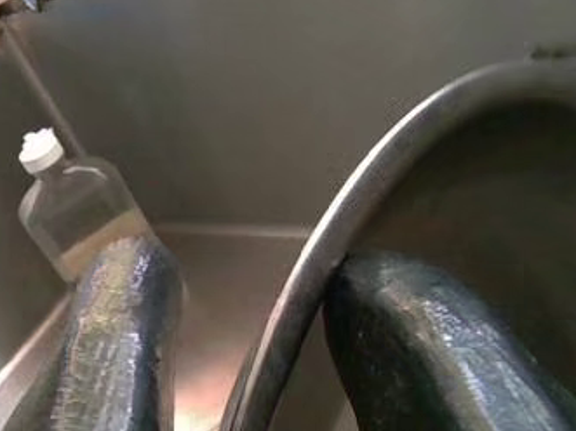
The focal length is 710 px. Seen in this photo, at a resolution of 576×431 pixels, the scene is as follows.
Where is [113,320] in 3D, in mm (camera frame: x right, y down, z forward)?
(-18, 11, 72)

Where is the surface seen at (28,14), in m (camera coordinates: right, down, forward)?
(-0.190, -0.147, 0.507)

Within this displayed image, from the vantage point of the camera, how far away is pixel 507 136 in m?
0.136

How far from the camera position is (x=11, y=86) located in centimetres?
52.7

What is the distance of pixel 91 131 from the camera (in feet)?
1.825

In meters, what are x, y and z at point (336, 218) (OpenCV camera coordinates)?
(0.006, 0.000, 0.097)

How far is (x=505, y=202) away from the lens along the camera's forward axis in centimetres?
14.7

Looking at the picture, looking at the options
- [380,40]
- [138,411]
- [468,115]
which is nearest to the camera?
[138,411]

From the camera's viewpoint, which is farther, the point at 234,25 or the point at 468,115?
the point at 234,25

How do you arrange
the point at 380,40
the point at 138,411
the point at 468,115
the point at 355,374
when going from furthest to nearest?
the point at 380,40
the point at 468,115
the point at 355,374
the point at 138,411

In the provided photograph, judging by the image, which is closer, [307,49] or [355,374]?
[355,374]

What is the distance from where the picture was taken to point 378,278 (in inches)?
3.34

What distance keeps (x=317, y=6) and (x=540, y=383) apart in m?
0.345

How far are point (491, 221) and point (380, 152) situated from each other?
5.0 cm

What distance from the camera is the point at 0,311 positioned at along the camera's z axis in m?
0.512

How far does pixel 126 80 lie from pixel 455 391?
47.5 cm

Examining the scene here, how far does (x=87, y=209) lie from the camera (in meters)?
0.468

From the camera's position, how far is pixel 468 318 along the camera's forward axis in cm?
7.5

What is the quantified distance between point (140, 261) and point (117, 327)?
17 millimetres

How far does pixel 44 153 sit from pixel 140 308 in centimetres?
40.8

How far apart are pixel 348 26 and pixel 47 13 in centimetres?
23.7

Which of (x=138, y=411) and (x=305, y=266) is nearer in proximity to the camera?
(x=138, y=411)

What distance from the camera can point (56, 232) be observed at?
466 millimetres
